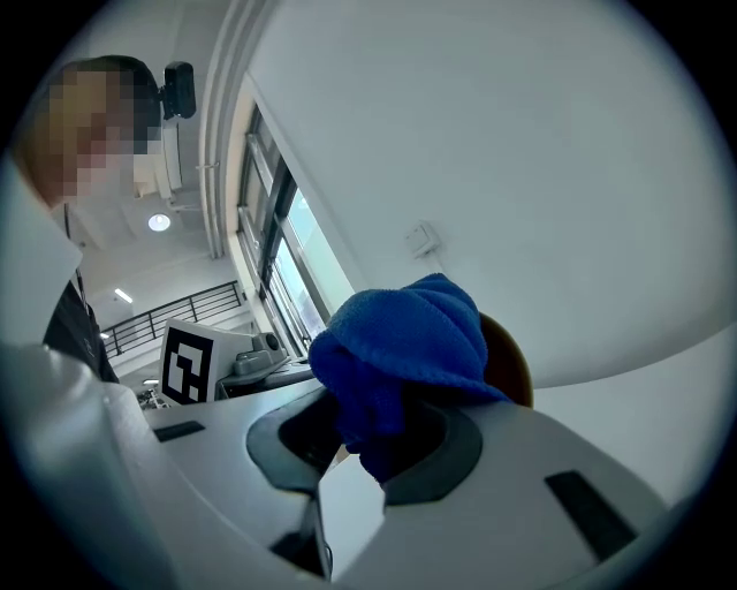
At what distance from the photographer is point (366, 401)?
75 millimetres

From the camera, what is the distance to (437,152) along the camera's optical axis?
0.37 meters

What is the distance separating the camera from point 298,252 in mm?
1658

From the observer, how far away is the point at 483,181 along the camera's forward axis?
329 millimetres

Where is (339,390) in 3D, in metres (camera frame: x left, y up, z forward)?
(0.014, -0.046, 0.075)

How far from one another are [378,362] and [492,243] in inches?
17.54

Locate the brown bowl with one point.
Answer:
(514, 360)

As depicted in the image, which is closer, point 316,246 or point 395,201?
point 395,201

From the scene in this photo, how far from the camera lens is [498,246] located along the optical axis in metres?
0.36

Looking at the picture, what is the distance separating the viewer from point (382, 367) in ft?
0.22

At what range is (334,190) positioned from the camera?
2.187 ft

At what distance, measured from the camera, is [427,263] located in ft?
1.66

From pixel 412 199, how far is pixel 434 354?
0.51 meters

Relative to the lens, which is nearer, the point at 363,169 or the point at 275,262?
the point at 363,169

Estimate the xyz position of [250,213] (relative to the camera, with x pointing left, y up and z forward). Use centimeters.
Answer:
(245.0, 161.4, 301.7)

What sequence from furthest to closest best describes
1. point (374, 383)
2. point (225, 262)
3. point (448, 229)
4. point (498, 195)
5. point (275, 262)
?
point (225, 262)
point (275, 262)
point (448, 229)
point (498, 195)
point (374, 383)

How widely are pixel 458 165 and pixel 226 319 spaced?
527.1 centimetres

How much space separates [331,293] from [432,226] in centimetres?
121.7
